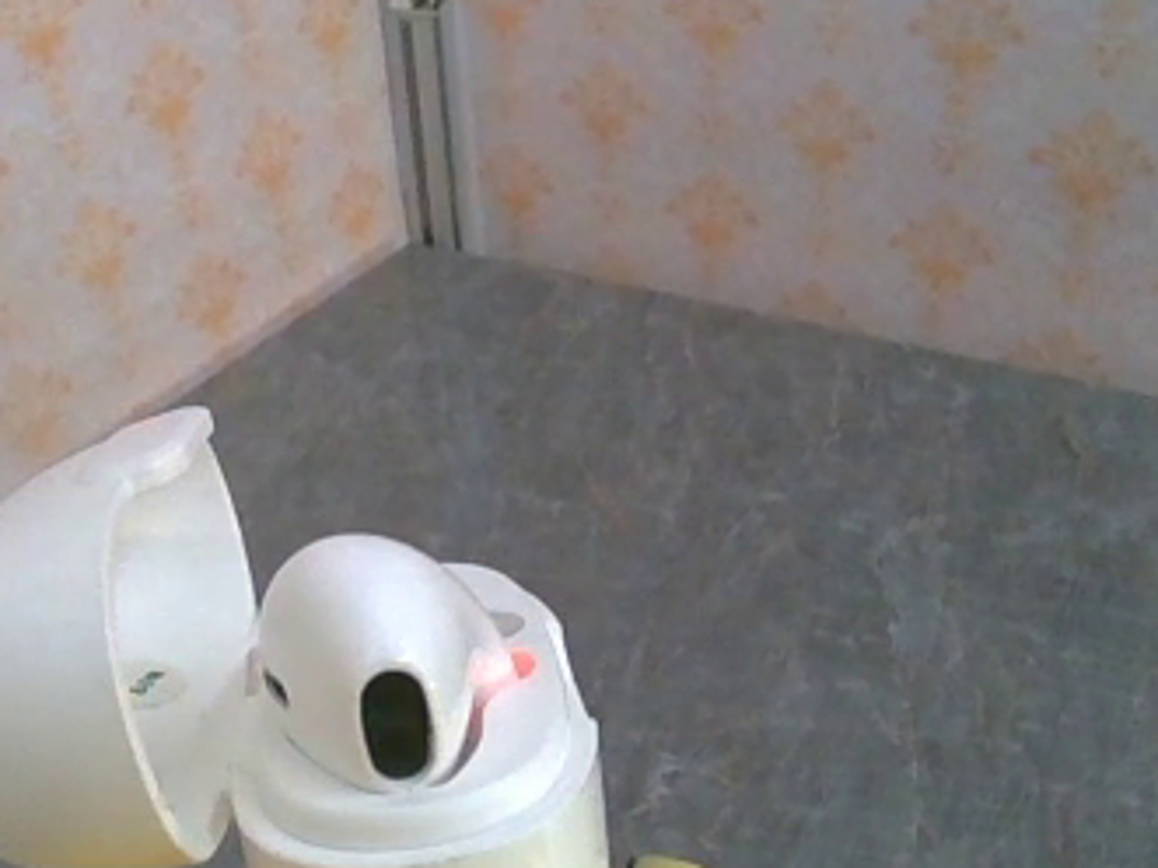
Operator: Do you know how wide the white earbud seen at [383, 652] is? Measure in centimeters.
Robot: 1.3 centimeters
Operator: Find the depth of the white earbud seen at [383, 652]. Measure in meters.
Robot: 0.070 meters
